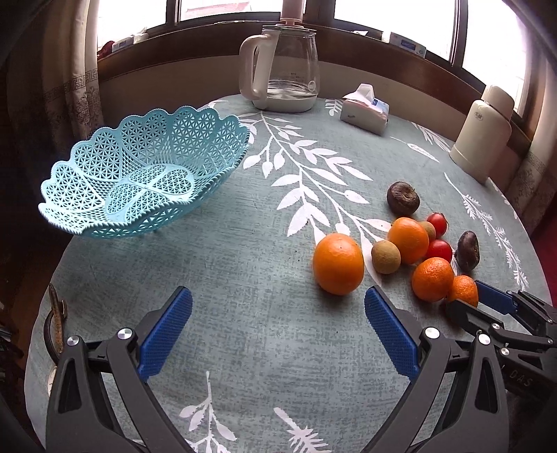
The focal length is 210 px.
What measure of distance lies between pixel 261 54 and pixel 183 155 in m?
0.252

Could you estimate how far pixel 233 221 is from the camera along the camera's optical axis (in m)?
0.187

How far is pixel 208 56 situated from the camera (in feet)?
1.560

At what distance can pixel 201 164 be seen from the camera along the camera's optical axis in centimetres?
22.5

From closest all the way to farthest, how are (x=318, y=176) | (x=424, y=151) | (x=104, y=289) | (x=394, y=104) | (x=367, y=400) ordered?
(x=367, y=400)
(x=104, y=289)
(x=318, y=176)
(x=424, y=151)
(x=394, y=104)

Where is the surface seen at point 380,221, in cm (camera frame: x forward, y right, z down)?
(20.5, 10.8, -0.8)

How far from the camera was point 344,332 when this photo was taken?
5.02 inches

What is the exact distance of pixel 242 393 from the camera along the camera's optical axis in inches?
3.83

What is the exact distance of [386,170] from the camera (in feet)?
0.886

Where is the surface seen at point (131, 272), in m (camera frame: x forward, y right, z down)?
(0.135, -0.111, 0.033)

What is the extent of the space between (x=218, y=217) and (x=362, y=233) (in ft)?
0.442

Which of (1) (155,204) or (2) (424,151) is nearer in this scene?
(1) (155,204)

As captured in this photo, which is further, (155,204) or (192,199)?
(155,204)

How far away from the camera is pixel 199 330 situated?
0.392ft

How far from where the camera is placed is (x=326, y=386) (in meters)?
0.103

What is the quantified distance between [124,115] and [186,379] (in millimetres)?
939

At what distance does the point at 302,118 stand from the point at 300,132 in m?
0.074

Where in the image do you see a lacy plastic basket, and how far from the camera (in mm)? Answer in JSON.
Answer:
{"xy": [146, 174], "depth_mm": 211}
